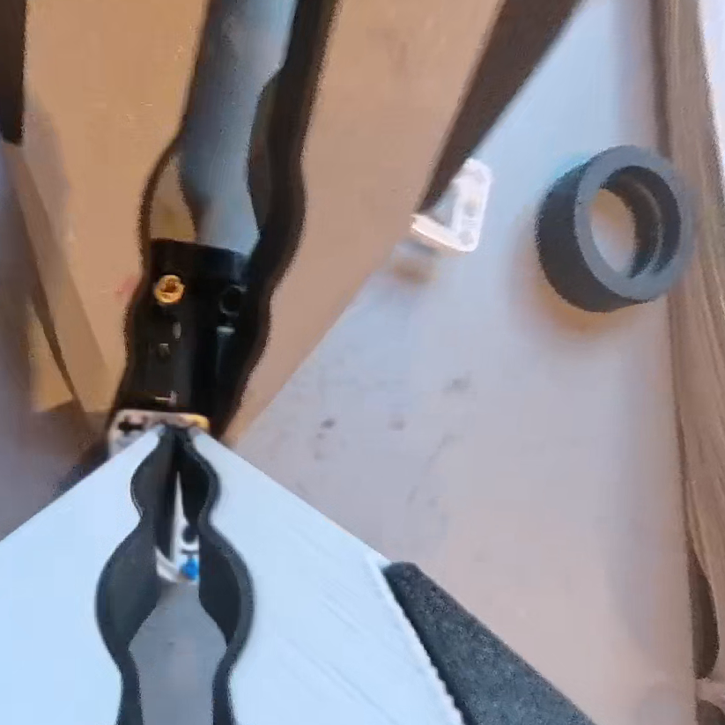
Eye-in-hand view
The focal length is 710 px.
Prompt: If you measured from the camera, would point (528, 713) or the black assembly at (186, 331) be closer?
Response: Point (528, 713), I think.

Prompt: How far is point (661, 450) from me, looking through this camera (millimetres)? Roughly is fine.
Response: About 244 millimetres from the camera.

Prompt: What's the straight distance from point (517, 677) over to point (475, 57) (millimetres)? Roughly is fine.
Response: Just about 94 millimetres.

Prompt: Tell me the distance between point (556, 444) and the black assembly at (186, 331). Report lengths in millimetres. Roughly is fine.
Response: About 116 millimetres, straight-line.

Prompt: I want to know how far point (517, 677) is from the camera. Report lengths in millimetres. Roughly is fine.
Response: Close to 82 millimetres.

Prompt: Give the depth of point (475, 57) relative to the camera. Report lengths in millimetres. Roughly is fine.
Response: The camera is 130 millimetres from point (475, 57).

Prompt: Estimate the distance from the camera to point (629, 706). Report lengths in millimetres. Roughly is fine.
Response: The depth is 226 millimetres.

Prompt: What's the range from the camera to point (556, 444) (millimetres)? Roughly is fine.
Response: I'd estimate 225 millimetres.

